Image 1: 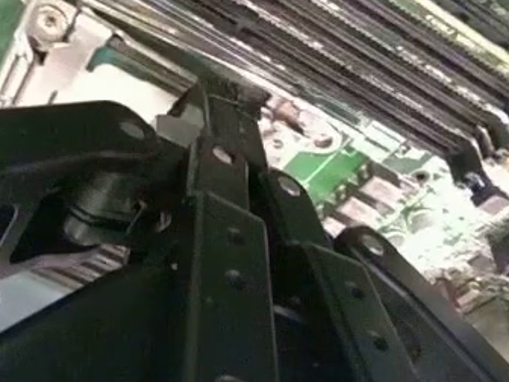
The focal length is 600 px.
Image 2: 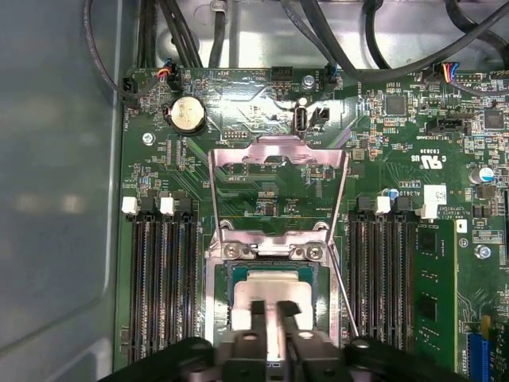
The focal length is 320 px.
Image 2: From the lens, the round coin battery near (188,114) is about 18.2 centimeters away.
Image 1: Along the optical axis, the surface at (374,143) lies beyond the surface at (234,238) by 8.3 centimeters.
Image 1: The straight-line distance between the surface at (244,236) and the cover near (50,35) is 8.7 centimeters.
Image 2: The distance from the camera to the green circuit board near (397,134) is 18.5 centimeters.
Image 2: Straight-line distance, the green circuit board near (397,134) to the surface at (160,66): 15.7 centimeters.
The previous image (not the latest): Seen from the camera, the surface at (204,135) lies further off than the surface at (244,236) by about 3.4 centimeters.
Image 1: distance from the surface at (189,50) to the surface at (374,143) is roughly 6.0 centimeters
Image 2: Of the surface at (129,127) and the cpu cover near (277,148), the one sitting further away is the surface at (129,127).
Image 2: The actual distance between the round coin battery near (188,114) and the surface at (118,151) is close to 4.7 centimeters.
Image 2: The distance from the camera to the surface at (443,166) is 18.3 centimeters.
